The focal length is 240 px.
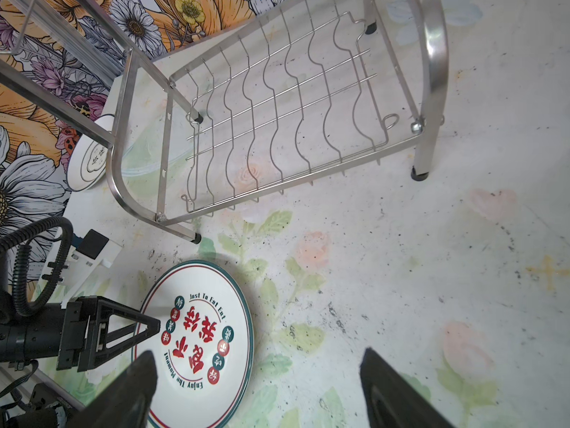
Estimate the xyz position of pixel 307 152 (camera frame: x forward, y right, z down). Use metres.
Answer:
(0.338, 0.028, -0.078)

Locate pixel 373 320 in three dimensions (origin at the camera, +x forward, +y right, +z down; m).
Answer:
(0.251, 0.088, 0.102)

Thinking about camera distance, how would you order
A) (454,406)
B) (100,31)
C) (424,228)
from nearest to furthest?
(454,406)
(424,228)
(100,31)

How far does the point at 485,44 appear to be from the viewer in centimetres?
30.5

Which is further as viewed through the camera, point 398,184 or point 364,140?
point 364,140

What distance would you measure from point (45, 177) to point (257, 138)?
0.575 metres

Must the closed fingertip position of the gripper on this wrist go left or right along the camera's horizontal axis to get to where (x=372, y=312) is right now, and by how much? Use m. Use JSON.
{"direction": "right", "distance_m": 0.098}

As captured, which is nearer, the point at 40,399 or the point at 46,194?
the point at 40,399

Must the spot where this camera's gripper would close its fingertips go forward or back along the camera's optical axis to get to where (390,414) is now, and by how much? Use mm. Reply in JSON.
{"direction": "back", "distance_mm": 17}

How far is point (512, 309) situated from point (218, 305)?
29.9 cm

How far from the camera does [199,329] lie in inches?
12.28

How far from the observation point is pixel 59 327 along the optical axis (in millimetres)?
222

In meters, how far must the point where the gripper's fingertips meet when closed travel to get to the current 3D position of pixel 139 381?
0.043

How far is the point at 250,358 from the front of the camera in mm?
271

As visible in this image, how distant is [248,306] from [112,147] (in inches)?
9.39

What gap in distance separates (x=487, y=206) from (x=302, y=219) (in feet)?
0.591

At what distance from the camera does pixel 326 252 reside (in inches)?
11.35

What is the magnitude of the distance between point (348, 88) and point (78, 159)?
2.085ft

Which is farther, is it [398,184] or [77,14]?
[77,14]

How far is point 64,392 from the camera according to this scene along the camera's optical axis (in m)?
0.358

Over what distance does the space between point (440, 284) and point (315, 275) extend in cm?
11.9

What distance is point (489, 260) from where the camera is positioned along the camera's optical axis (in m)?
0.239

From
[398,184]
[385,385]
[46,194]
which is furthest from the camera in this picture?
[46,194]

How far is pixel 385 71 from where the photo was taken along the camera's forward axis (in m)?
0.335

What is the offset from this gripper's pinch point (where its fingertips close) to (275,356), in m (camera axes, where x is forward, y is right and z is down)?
(0.177, -0.001, 0.099)

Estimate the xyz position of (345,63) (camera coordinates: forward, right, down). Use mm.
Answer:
(360, 82, -198)

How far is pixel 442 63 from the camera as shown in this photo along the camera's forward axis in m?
0.173
